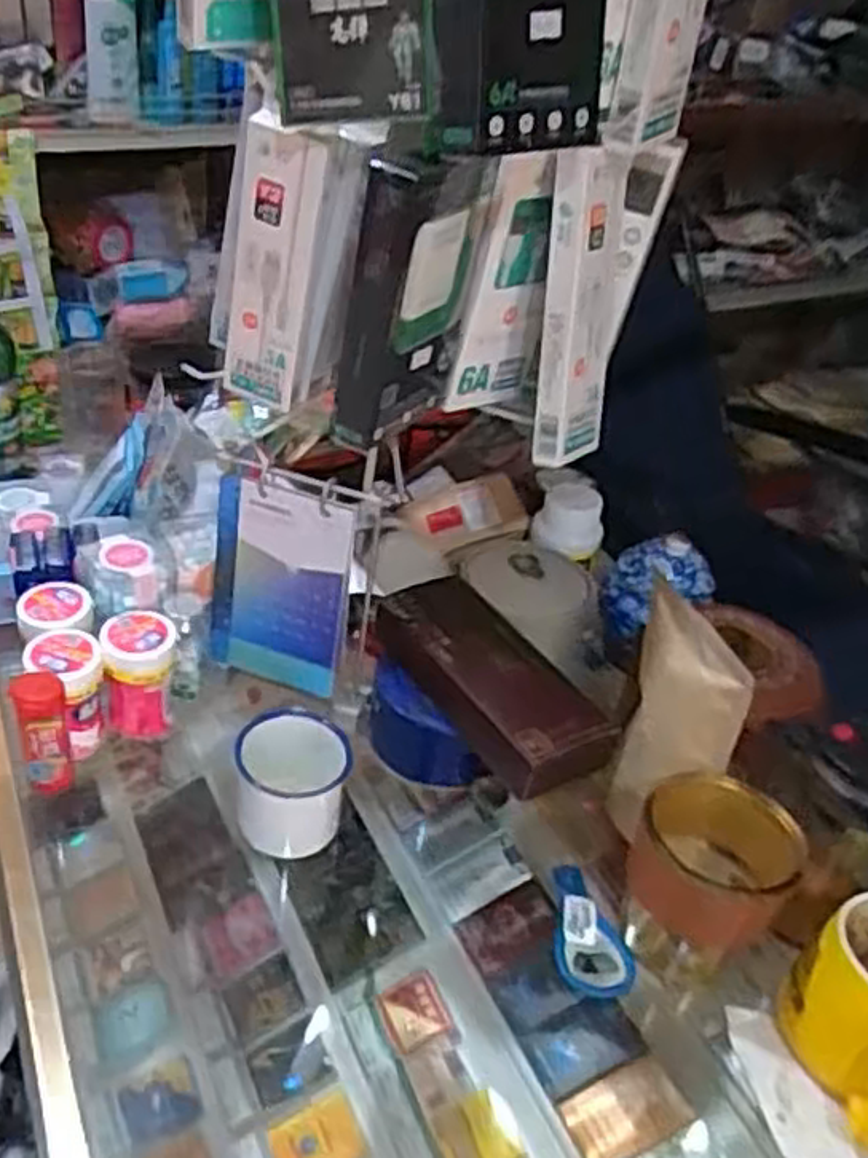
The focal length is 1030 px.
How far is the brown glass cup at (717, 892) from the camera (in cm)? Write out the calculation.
Endpoints: (688, 773), (688, 986)
True size ≈ 13.2 cm
Size in the image = 986 − 773 = 213 px
Distance from the camera = focal length × true size ÷ size in the image = 1030 × 13.2 ÷ 213 = 63.8 cm
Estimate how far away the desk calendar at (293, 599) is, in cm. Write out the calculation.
Endpoints: (290, 478), (268, 681)
True size ≈ 15.0 cm
Size in the image = √((290 − 268)² + (681 − 478)²) = 204 px
Distance from the camera = focal length × true size ÷ size in the image = 1030 × 15.0 ÷ 204 = 75.7 cm
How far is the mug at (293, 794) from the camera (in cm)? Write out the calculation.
Endpoints: (291, 708), (291, 861)
True size ≈ 10.3 cm
Size in the image = 861 − 708 = 153 px
Distance from the camera = focal length × true size ÷ size in the image = 1030 × 10.3 ÷ 153 = 69.3 cm
